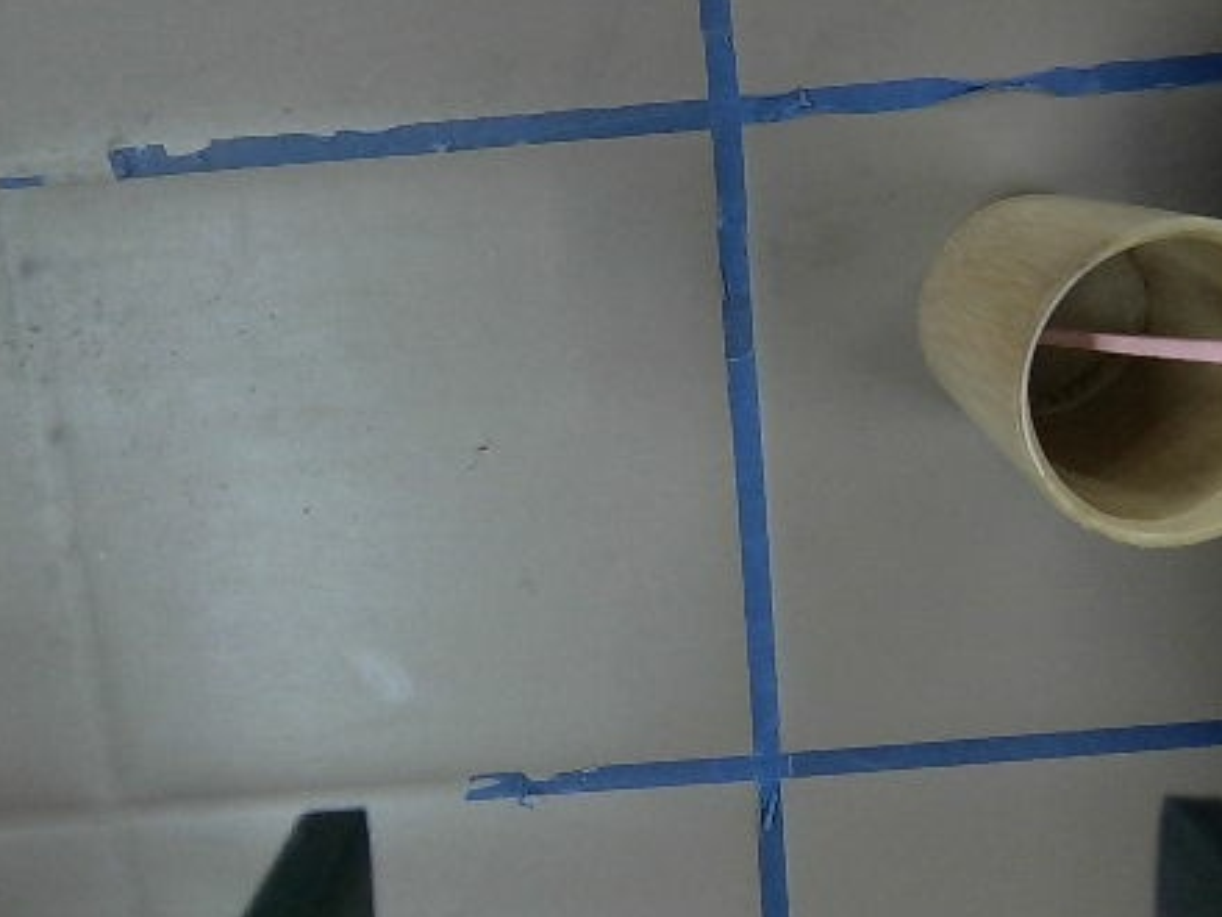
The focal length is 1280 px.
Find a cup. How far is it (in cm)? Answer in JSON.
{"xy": [1151, 451], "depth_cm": 37.9}
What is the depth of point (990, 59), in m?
0.43
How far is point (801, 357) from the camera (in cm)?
44.8
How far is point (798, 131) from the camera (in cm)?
43.3
